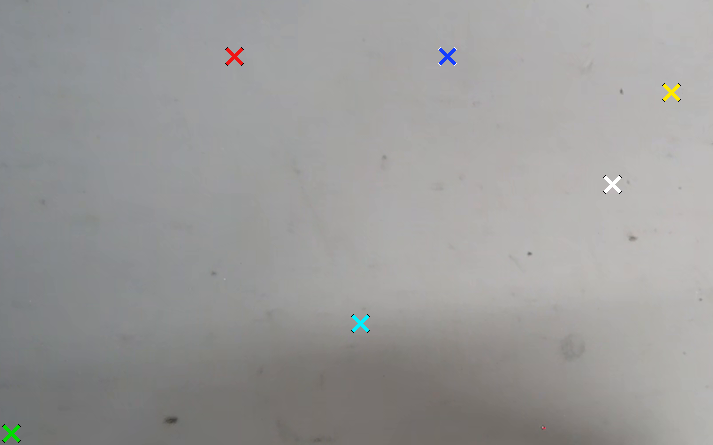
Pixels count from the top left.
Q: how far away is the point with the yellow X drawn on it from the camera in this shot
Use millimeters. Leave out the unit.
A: 135
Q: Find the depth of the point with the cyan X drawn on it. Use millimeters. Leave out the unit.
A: 116
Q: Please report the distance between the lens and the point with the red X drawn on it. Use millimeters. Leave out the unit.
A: 133
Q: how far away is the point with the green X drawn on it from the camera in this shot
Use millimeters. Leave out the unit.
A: 110
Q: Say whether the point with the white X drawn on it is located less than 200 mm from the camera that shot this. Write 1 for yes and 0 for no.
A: 1
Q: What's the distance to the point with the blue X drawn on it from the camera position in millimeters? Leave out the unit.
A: 135
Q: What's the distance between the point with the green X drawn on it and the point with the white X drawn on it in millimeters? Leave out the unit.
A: 115
